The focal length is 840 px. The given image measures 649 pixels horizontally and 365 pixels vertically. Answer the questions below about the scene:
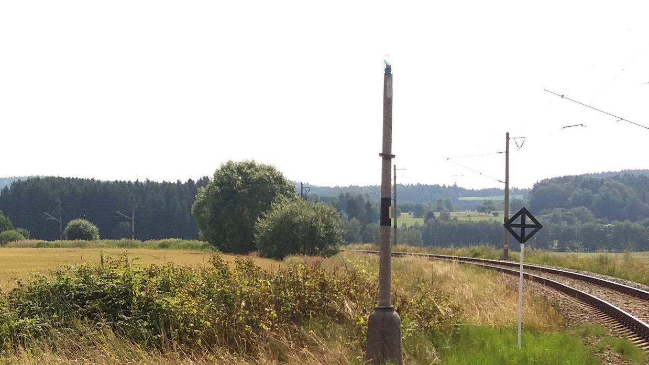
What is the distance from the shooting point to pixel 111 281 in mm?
11753

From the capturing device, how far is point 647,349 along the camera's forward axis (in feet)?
51.0

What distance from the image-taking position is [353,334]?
12.6 meters

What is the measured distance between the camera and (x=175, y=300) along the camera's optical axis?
1105 centimetres

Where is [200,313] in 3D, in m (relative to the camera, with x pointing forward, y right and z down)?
(11.24, -1.68, 1.79)

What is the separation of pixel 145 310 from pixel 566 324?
10911mm

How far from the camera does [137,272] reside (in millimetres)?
12354

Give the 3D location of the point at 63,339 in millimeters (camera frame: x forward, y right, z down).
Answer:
(9839, -3188, 1920)

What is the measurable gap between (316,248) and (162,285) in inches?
1751

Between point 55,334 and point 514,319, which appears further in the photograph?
point 514,319

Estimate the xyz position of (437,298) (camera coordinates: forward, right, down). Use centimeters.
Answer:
(1654, 211, 226)

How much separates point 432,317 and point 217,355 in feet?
17.3

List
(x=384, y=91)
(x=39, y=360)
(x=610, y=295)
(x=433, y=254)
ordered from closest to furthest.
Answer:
(x=39, y=360), (x=384, y=91), (x=610, y=295), (x=433, y=254)

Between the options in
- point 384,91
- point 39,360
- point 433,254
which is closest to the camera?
point 39,360

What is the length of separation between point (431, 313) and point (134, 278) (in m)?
5.41

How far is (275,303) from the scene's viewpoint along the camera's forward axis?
12818mm

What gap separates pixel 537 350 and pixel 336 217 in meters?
44.6

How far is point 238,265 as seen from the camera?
14641mm

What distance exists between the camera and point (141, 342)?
1049 cm

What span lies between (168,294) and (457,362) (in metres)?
4.07

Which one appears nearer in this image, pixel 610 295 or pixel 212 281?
pixel 212 281

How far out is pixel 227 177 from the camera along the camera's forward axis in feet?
233

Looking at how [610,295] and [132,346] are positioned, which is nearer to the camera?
[132,346]
